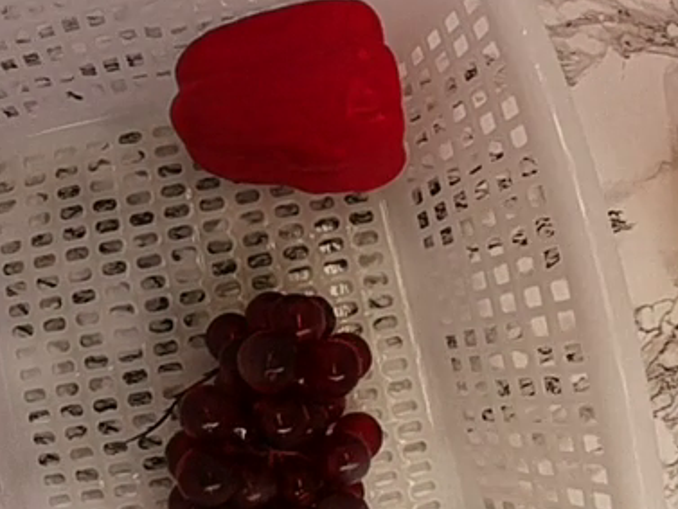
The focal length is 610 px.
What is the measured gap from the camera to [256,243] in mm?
266

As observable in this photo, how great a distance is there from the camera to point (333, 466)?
0.210 metres

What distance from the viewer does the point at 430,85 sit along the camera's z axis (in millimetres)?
229

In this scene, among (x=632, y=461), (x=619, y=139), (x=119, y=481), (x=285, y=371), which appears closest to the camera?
(x=632, y=461)

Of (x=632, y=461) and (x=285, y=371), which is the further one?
(x=285, y=371)

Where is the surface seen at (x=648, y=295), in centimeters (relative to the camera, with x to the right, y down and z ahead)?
(16.0, 2.2, 28.7)

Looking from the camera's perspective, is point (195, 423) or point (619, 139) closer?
point (195, 423)

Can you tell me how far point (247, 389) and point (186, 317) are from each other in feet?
0.209

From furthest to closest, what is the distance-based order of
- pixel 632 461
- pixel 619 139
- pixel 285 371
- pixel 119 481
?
pixel 619 139 → pixel 119 481 → pixel 285 371 → pixel 632 461

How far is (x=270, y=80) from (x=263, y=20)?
1.12 inches

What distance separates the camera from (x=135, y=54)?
0.234 m

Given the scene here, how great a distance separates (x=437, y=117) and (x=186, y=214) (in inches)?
4.66

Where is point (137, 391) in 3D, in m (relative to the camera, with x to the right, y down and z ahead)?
(-0.087, 0.059, 0.247)

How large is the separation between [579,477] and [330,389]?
0.297ft

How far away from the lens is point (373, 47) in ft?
0.695

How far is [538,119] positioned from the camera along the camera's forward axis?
180 mm

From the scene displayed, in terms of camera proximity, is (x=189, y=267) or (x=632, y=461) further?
(x=189, y=267)

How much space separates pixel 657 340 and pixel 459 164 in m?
0.156

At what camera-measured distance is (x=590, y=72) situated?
304 millimetres

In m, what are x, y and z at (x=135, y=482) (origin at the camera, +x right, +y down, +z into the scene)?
(-0.088, 0.099, 0.241)

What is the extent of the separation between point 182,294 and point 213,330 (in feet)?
0.101

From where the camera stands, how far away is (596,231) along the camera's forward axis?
0.173m

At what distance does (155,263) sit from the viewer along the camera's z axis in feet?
0.852
